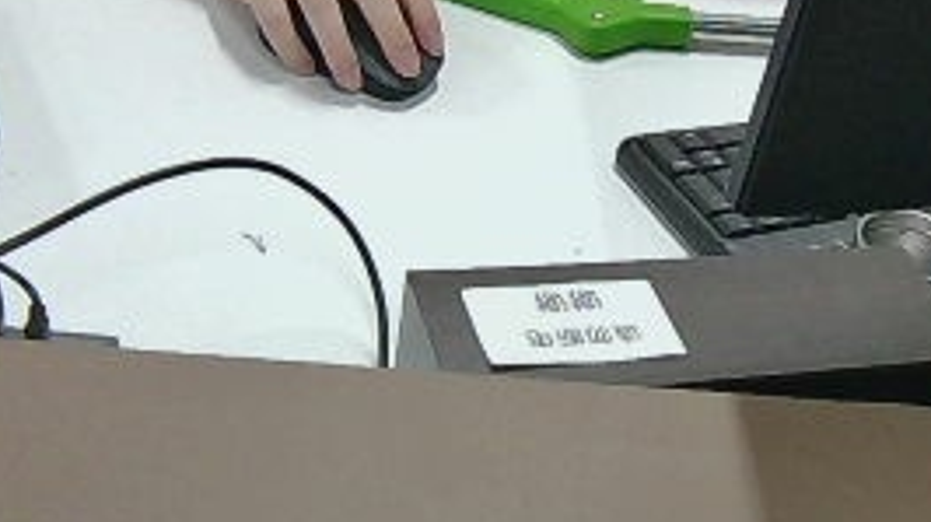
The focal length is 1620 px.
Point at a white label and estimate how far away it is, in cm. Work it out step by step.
Pixel: (551, 324)
Edge pixels: (475, 328), (667, 317)
Size in pixels = √((667 − 475)² + (328 − 317)²) = 192 px
True size ≈ 7.8 cm
Distance = focal length × true size / size in pixels = 1620 × 7.8 / 192 = 65.8 cm
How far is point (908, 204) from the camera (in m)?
0.626
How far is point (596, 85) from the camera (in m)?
0.929
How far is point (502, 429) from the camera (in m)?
0.519
